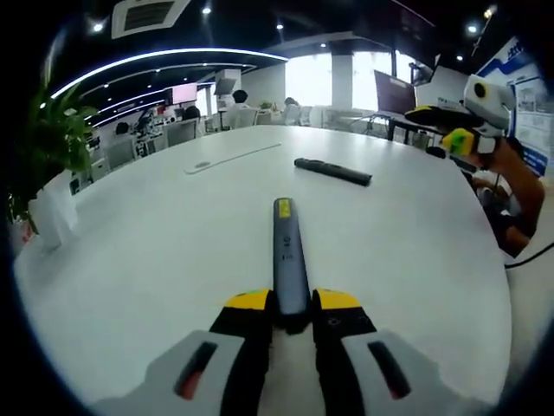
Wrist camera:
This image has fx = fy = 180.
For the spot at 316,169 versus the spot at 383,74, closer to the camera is the spot at 316,169.
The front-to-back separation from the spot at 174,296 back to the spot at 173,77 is 379.0cm.
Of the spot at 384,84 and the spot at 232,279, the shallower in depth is the spot at 232,279.
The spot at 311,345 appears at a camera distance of 8.9cm.
